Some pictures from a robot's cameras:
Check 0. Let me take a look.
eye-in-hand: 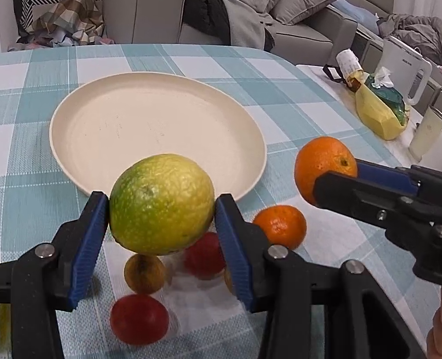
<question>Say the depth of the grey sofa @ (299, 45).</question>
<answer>121.8 centimeters</answer>
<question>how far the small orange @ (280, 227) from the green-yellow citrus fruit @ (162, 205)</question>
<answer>9.9 centimeters</answer>
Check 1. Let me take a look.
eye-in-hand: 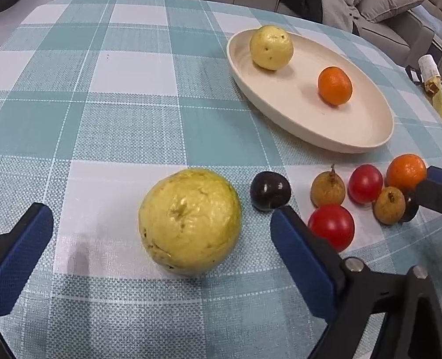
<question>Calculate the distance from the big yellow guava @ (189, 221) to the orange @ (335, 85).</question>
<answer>21.4 centimeters</answer>
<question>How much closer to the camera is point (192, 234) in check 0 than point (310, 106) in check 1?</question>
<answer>14.0 centimeters</answer>
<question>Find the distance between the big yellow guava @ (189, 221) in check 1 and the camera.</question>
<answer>10.7 centimeters</answer>
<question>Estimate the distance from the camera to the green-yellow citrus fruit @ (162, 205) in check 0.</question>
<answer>10.5 centimeters</answer>
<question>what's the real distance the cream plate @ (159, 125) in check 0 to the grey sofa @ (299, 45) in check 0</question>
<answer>122.7 centimeters</answer>
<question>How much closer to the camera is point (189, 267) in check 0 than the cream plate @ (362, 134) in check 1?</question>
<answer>8.7 centimeters</answer>
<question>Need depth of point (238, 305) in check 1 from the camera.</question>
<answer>13.5 centimeters</answer>
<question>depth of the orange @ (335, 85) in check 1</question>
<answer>24.2 centimeters</answer>
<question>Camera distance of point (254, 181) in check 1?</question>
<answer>16.5 centimeters</answer>
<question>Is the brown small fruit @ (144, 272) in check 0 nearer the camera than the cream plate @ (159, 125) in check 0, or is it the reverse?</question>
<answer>the brown small fruit</answer>
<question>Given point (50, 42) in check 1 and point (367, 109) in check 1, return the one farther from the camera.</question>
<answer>point (367, 109) in check 1</answer>
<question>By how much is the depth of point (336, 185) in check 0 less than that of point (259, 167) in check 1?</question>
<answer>6.9 centimeters</answer>
